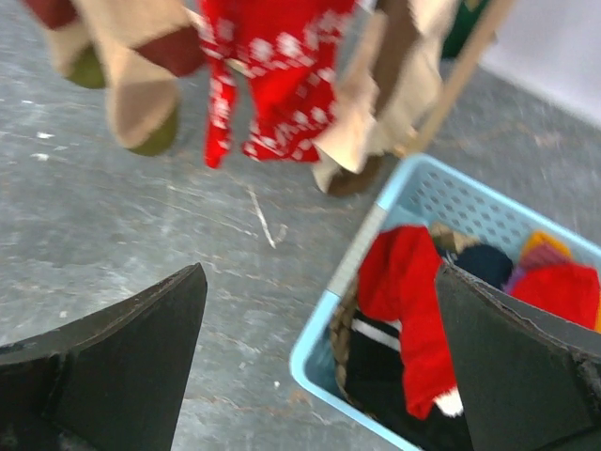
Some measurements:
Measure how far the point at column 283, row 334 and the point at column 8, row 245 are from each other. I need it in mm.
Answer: 256 mm
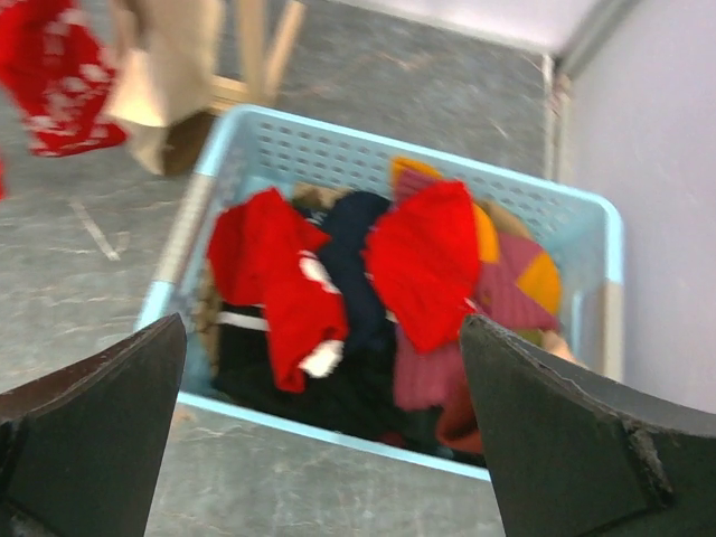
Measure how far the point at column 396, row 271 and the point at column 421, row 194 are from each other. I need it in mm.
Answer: 73 mm
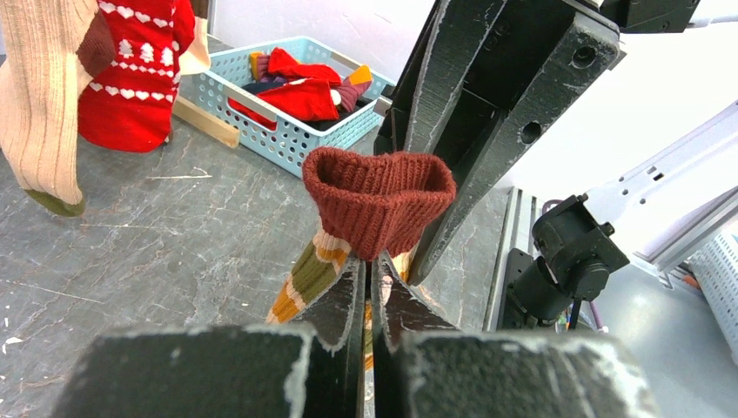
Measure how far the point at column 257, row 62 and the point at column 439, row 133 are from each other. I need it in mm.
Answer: 521 mm
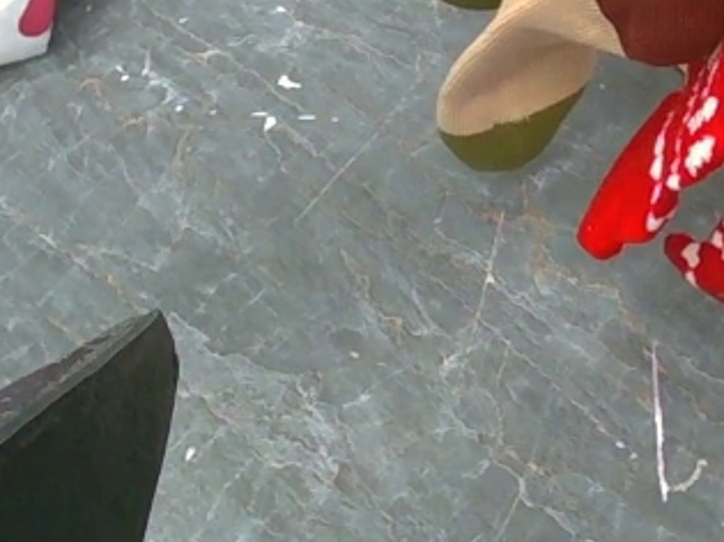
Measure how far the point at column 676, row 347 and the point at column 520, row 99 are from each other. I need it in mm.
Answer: 128 mm
